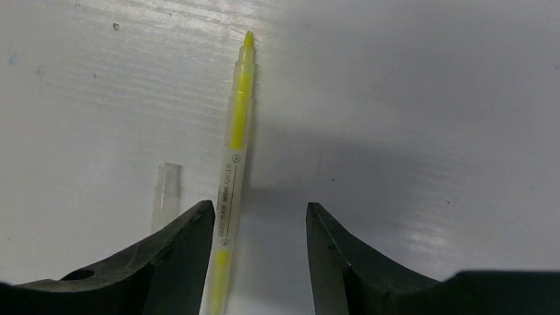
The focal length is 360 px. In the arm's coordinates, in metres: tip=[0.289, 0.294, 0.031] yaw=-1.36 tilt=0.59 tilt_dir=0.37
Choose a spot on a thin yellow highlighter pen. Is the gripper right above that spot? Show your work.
Thin yellow highlighter pen: pixel (232, 167)
Spot straight below the gripper: (263, 196)
Error right in the image: about -0.014 m
Error up in the image: about 0.013 m
Image right, in the arm's axes = (cos(yaw), sin(yaw)) = (cos(-1.36), sin(-1.36)) = (0.209, -0.978)
Image up, in the arm's axes = (-sin(yaw), cos(yaw)) = (0.978, 0.209)
Move = error right * image right + error up * image up = -0.014 * (0.209, -0.978) + 0.013 * (0.978, 0.209) = (0.010, 0.016) m
Goal = tip + move = (0.289, 0.294) + (0.010, 0.016) = (0.299, 0.310) m
Distance to move = sqrt(0.010^2 + 0.016^2) = 0.019 m
Lined up (within 0.02 m)? 0.019 < 0.02, so yes
